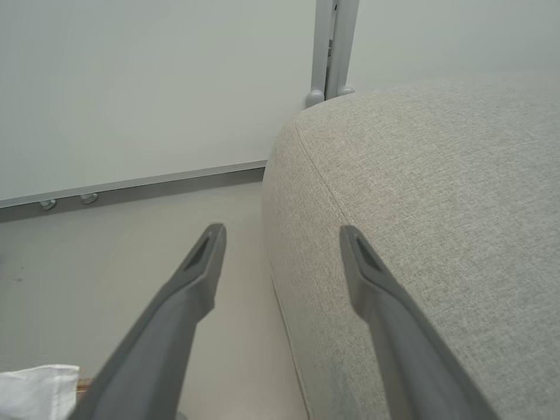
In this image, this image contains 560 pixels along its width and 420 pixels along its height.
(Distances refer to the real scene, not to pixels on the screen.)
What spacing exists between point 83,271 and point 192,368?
12.45 inches

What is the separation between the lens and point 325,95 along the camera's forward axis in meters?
0.624

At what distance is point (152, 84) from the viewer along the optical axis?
517mm

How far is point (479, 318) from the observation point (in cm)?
15.2

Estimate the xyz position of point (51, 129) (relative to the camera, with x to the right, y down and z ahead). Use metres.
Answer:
(-0.439, -0.155, 0.524)

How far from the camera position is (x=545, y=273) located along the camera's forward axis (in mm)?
157

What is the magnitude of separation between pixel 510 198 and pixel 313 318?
164 mm

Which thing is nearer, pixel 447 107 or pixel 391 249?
pixel 391 249

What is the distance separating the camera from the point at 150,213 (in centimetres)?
67.9

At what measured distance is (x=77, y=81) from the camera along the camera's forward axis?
1.576 feet

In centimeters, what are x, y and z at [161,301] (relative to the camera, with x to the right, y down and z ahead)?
(-3.1, 2.4, 7.3)

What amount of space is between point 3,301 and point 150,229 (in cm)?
30.2

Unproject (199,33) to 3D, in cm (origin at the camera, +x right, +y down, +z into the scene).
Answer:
(-13.9, -30.4, 48.0)

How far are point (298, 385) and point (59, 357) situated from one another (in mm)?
393

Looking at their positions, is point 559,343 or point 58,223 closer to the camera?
point 559,343

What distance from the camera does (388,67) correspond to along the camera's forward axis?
1.977 feet

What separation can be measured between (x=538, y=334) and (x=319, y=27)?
21.84 inches

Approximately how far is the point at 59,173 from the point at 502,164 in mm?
746

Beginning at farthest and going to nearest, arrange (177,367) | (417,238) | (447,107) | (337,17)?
(337,17)
(447,107)
(417,238)
(177,367)

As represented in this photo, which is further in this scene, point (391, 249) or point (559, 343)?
point (391, 249)

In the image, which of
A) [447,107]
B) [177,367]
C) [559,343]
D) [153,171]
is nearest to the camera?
[177,367]

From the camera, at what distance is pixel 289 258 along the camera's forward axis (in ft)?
0.919

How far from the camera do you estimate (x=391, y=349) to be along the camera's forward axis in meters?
0.065
